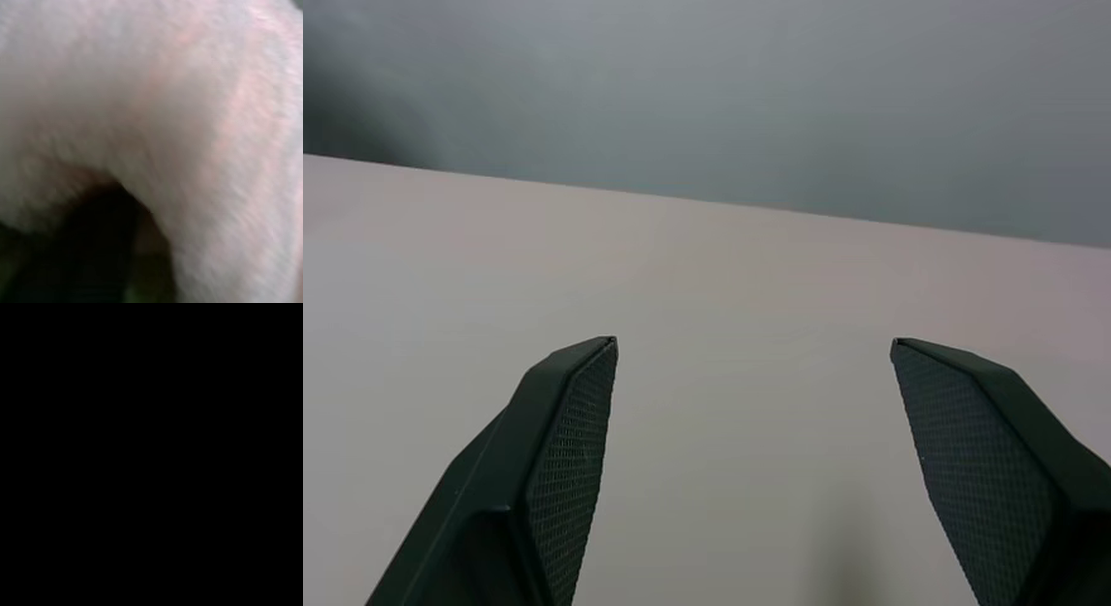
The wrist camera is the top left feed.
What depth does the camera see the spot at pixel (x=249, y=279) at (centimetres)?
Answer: Around 6.8 cm
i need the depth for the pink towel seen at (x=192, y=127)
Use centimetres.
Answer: Around 6.4 cm
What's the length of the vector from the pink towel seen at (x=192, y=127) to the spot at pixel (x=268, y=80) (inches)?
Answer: Around 0.8 in
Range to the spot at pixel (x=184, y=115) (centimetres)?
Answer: Around 6.4 cm
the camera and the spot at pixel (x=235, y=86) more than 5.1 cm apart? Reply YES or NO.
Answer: YES
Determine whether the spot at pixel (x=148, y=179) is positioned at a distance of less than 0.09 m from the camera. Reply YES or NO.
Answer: YES
